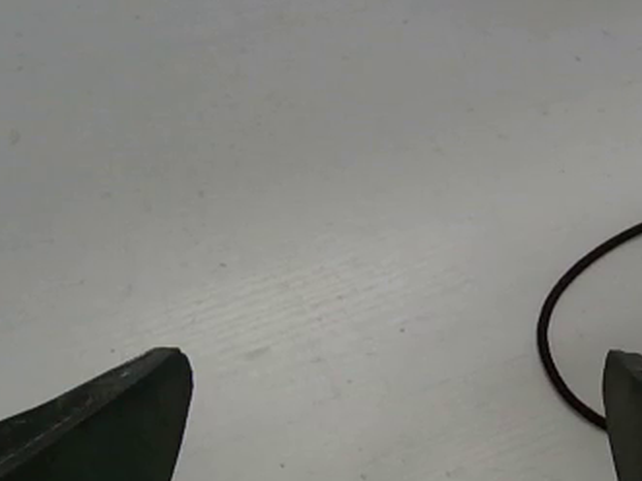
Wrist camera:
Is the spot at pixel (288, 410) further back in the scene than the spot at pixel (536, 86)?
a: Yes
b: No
b

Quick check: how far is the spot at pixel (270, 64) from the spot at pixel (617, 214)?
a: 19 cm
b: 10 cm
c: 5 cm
a

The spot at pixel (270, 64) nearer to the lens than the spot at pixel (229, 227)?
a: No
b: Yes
a

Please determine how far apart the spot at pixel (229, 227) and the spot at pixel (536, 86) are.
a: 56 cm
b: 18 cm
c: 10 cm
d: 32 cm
b

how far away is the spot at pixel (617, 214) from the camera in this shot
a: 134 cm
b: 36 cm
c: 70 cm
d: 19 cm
b

